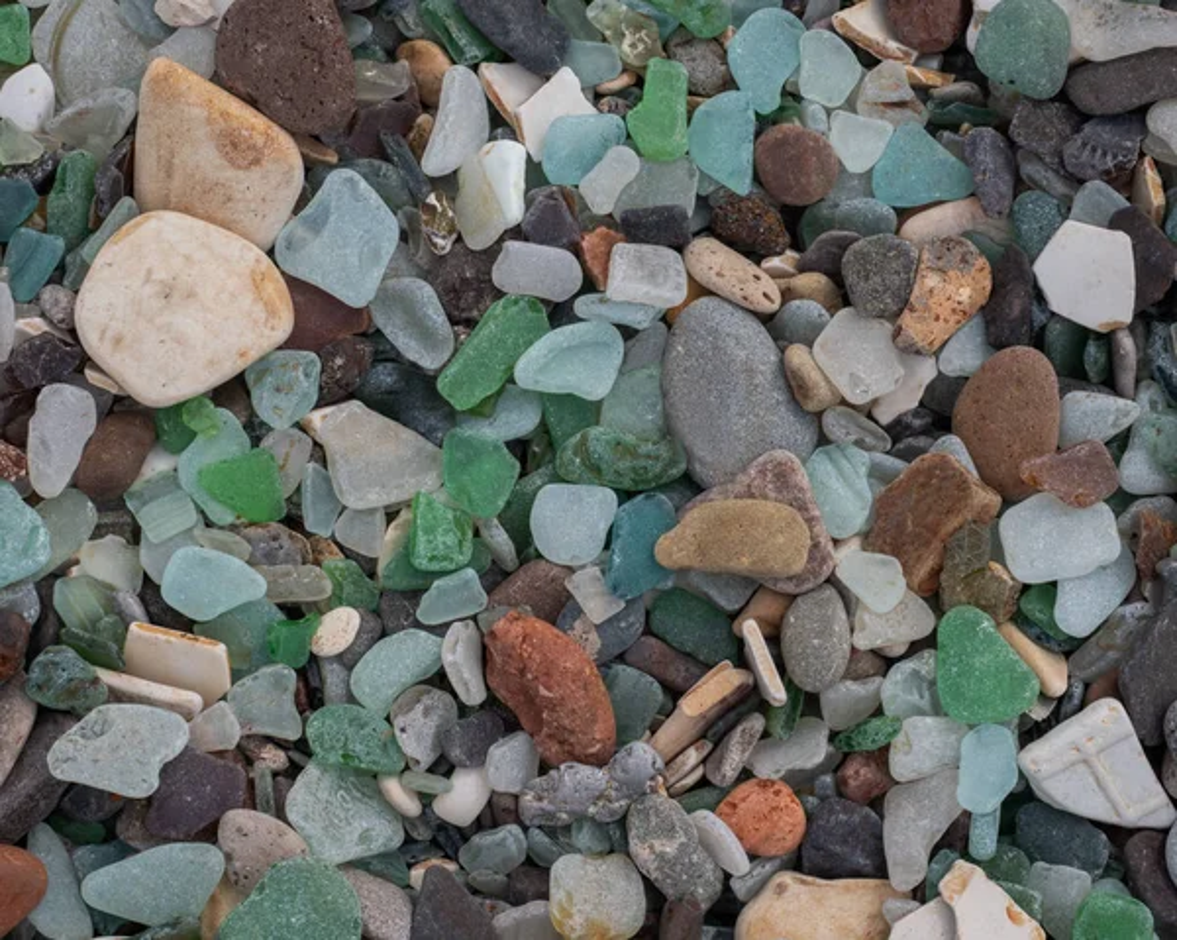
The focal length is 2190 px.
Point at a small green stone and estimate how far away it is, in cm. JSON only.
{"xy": [620, 460], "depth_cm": 43.5}
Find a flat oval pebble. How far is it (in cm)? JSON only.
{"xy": [197, 297], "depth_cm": 42.7}
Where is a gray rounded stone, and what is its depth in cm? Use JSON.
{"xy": [728, 393], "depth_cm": 43.7}
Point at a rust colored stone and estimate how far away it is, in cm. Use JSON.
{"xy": [1009, 417], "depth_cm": 43.8}
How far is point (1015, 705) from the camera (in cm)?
42.9
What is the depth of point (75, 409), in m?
0.43
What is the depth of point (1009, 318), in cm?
44.4
